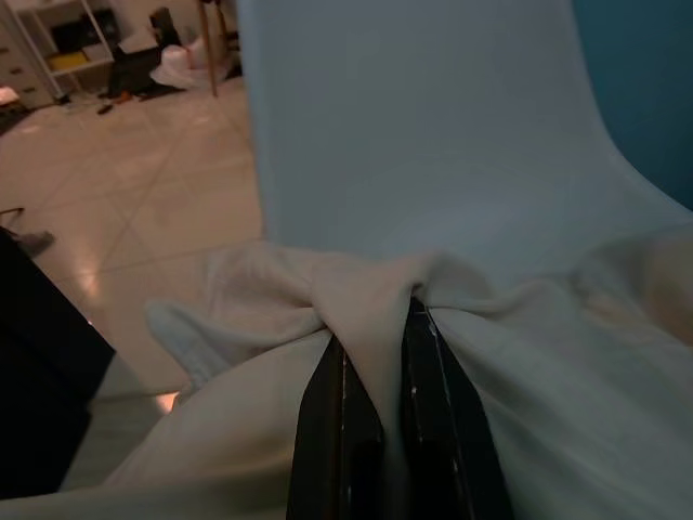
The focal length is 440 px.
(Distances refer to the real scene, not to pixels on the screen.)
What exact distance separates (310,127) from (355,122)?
3.9 cm

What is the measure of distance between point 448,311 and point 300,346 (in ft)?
0.124

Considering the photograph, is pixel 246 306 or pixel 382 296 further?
pixel 246 306

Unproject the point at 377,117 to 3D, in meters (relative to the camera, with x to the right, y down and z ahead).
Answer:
(0.022, -0.121, 0.372)

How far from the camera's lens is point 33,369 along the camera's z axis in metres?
0.790

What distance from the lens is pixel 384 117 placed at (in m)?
0.373

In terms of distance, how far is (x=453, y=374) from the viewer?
0.077 m

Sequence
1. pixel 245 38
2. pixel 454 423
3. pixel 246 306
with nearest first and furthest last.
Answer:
pixel 454 423, pixel 246 306, pixel 245 38

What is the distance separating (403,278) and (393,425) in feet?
0.109

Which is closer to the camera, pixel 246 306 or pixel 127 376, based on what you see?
pixel 246 306

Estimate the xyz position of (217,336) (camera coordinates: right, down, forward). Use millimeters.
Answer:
(-41, 23, 134)

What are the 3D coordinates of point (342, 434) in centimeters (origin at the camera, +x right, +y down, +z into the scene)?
(-0.1, 2.7, 6.9)

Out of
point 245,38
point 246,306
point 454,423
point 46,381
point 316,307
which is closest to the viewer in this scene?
point 454,423

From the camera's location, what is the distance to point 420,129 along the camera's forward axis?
38.4 cm

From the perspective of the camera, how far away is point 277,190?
13.95 inches

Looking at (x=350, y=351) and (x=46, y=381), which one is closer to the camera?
(x=350, y=351)

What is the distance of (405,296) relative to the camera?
0.297 feet

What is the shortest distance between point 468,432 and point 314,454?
2.4 cm

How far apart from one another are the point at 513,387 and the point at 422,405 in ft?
0.098

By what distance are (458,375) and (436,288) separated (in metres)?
0.036

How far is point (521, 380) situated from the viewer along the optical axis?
0.091 meters

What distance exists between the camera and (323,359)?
0.277 feet

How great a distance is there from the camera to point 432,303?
0.350ft
